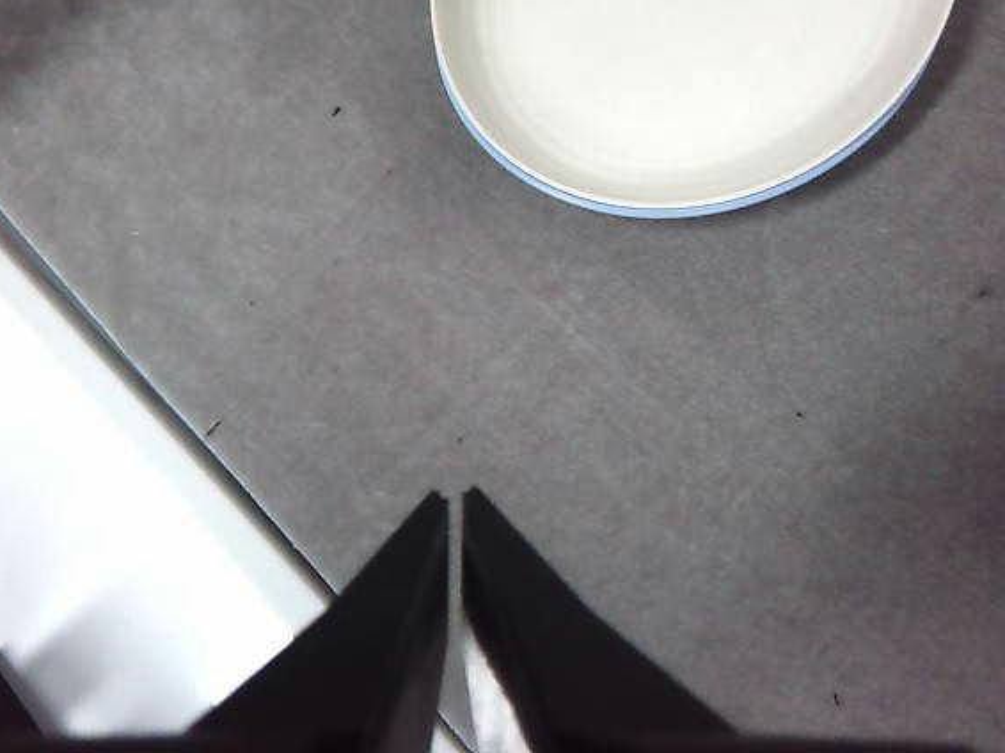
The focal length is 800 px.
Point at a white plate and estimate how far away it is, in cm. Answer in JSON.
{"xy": [695, 34], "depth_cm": 33.5}
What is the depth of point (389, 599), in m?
0.088
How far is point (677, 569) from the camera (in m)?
0.298
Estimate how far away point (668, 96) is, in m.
0.332
